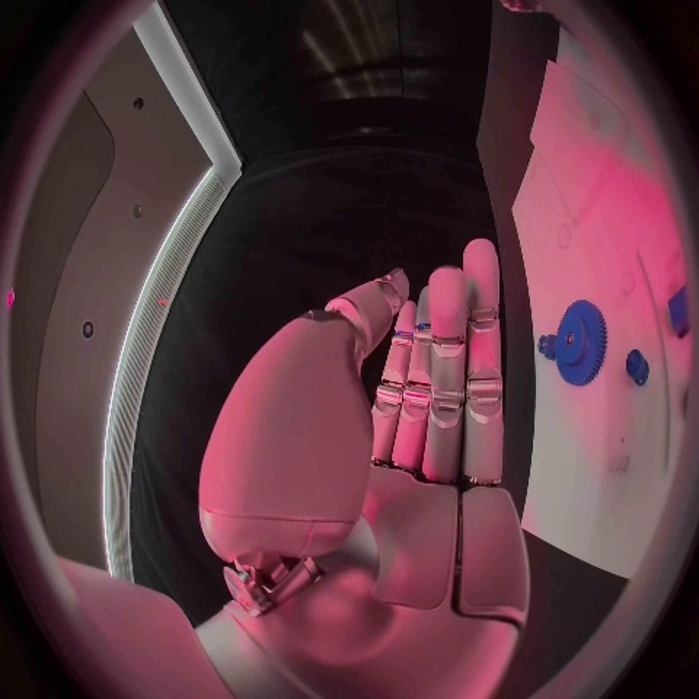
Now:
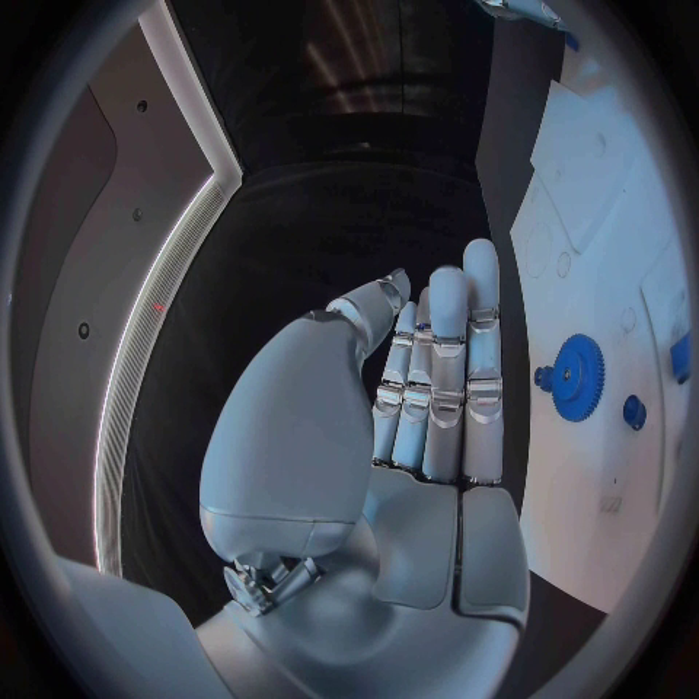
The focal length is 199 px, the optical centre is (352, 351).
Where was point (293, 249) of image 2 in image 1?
[295, 236]
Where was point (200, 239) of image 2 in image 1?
[201, 232]
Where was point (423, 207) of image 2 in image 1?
[424, 189]
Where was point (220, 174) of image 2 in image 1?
[219, 165]
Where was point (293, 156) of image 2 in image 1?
[292, 144]
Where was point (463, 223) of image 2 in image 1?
[465, 203]
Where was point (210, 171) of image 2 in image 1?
[209, 163]
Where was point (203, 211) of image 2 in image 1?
[203, 204]
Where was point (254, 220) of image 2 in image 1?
[254, 210]
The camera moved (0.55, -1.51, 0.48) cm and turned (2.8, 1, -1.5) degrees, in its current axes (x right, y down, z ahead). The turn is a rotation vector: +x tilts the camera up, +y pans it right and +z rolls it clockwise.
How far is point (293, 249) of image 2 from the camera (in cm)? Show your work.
Same point in image 1: (295, 236)
Lens distortion: too large to triangulate
Depth by eye ≈ 80.5 cm
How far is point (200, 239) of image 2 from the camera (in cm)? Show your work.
Same point in image 1: (201, 232)
Lens distortion: too large to triangulate
Depth by eye ≈ 103.8 cm
